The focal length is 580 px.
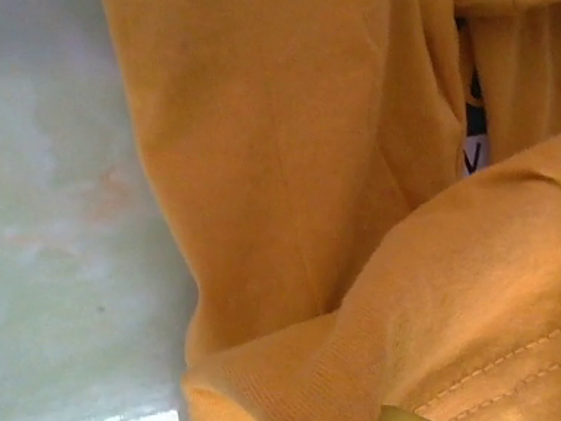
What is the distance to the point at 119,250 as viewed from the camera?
167 mm

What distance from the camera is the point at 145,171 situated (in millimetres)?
160

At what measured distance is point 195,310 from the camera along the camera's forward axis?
0.580 ft

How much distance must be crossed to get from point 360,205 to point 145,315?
0.231 ft

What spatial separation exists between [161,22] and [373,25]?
0.190 feet

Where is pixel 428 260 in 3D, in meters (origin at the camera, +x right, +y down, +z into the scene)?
(0.025, 0.009, 0.095)

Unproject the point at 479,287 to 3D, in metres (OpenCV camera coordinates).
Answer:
(0.035, 0.013, 0.097)

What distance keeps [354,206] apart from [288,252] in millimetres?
23

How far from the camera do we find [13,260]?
0.160 m

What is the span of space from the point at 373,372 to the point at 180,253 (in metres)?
0.103

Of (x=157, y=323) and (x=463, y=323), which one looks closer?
(x=463, y=323)

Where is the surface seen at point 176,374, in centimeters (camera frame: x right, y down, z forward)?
(-3.1, 5.0, 17.9)

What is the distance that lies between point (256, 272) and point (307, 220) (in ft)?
0.068

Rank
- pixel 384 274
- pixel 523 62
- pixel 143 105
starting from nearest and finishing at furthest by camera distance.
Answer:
pixel 384 274, pixel 143 105, pixel 523 62

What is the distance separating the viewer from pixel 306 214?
165mm

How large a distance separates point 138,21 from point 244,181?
0.049 m

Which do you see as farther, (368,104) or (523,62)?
(523,62)

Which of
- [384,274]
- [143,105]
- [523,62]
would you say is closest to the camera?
[384,274]

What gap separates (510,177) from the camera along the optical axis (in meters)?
0.114

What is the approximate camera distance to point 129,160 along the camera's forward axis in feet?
0.534

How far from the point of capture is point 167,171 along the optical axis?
0.517ft

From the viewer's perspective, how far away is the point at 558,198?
108 mm
